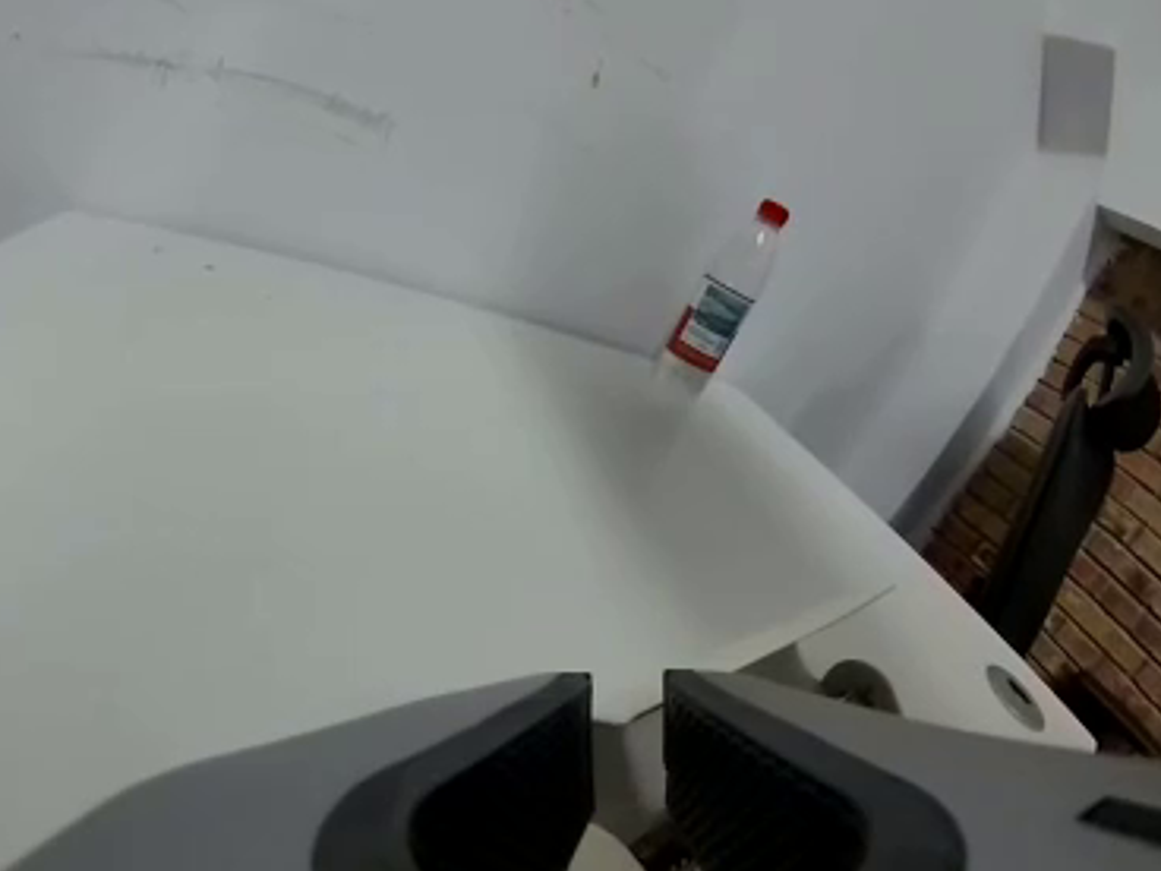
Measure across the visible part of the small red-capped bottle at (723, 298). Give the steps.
Real size ≈ 19.8 cm
Edges: (688, 363), (777, 203)
Apparent size = √((777 − 688)² + (363 − 203)²) = 183 px
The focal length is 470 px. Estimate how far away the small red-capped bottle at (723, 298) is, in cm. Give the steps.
Depth = focal length × real size / apparent size = 470 × 19.8 / 183 = 50.9 cm
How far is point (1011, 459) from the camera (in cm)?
91.1
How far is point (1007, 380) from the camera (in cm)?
84.2
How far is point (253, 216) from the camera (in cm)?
34.2
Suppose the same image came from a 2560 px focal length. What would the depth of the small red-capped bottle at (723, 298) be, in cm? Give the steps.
Depth = focal length × real size / apparent size = 2560 × 19.8 / 183 = 277.0 cm
